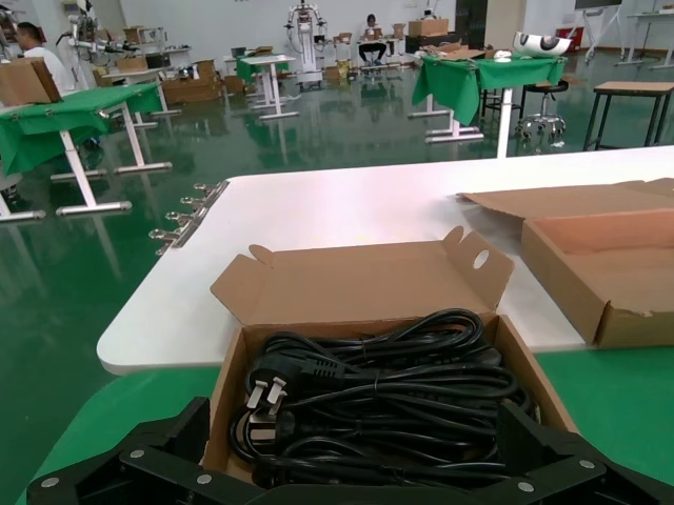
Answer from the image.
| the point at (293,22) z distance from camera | 562.8 cm. |
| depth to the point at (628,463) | 27.6 cm. |
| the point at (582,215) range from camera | 47.7 cm. |
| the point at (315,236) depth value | 59.5 cm. |
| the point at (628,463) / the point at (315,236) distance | 42.4 cm. |
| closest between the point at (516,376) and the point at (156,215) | The point at (516,376). |
